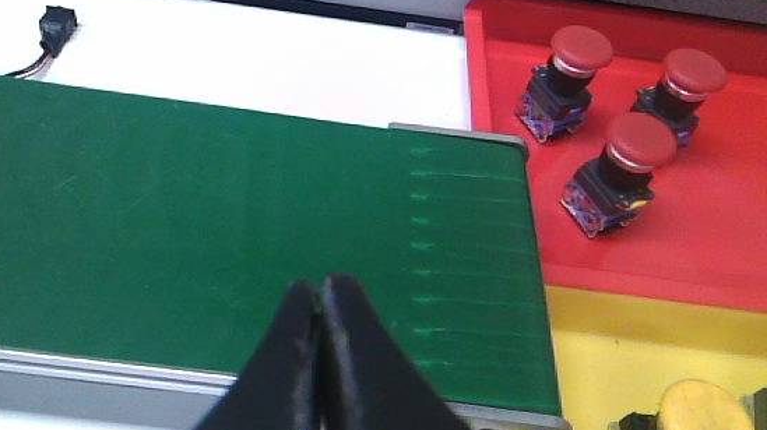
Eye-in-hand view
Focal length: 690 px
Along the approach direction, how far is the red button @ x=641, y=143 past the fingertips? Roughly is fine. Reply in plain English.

Moving straight along its axis, the tool tip reaches the level of the red button @ x=641, y=143 after 26 cm.

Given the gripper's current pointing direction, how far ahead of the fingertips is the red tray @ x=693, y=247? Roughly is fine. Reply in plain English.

The remaining forward travel before the fingers are even with the red tray is 28 cm.

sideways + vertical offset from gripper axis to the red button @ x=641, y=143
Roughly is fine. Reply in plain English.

Aligning the claw with the red button @ x=641, y=143 in gripper coordinates takes 17 cm right and 6 cm down.

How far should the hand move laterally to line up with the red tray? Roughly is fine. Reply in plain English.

With respect to the gripper tips, the lateral displacement of the red tray is 23 cm right.

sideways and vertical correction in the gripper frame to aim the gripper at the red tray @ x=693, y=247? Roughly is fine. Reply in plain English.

To center the red tray @ x=693, y=247 on the tool axis, the gripper moves 23 cm right and 14 cm down.

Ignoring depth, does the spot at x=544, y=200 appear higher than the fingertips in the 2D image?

Yes.

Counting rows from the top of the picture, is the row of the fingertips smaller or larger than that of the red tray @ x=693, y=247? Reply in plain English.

The row number is larger for the fingertips.

